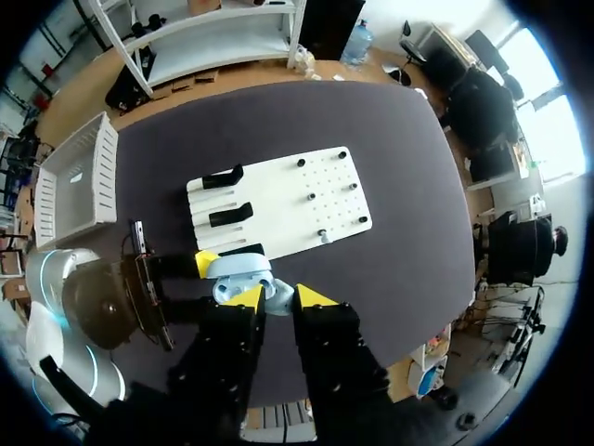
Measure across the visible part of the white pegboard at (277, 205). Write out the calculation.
Real size ≈ 15.7 cm
Endpoints: (266, 161), (290, 253)
Apparent size = √((290 - 266)² + (253 - 161)²) = 95 px
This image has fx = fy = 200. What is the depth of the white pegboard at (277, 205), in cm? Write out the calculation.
Distance = focal length · real size / apparent size = 200 · 15.7 / 95 = 33.1 cm
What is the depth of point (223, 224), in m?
0.284
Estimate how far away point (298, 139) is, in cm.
34.2
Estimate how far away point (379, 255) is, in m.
0.333
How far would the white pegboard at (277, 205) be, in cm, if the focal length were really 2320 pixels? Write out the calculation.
Distance = focal length · real size / apparent size = 2320 · 15.7 / 95 = 383.4 cm
